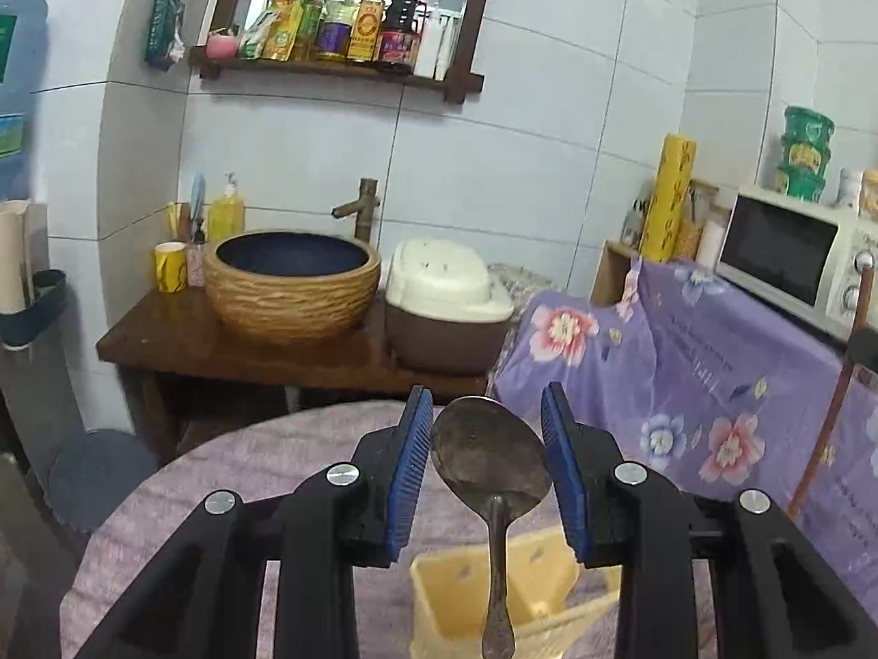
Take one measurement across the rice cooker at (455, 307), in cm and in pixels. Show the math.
Physical span ≈ 22.6 cm
Edge pixels: (385, 299), (512, 315)
Apparent span = √((512 - 385)² + (315 - 299)²) = 128 px
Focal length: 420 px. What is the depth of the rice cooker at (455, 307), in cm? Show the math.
Distance = focal length · physical span / apparent span = 420 · 22.6 / 128 = 74.2 cm
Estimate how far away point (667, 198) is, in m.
1.069
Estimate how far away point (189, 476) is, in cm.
37.5
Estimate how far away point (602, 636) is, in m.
0.299
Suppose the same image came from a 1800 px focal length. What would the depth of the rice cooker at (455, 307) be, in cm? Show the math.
Distance = focal length · physical span / apparent span = 1800 · 22.6 / 128 = 317.8 cm
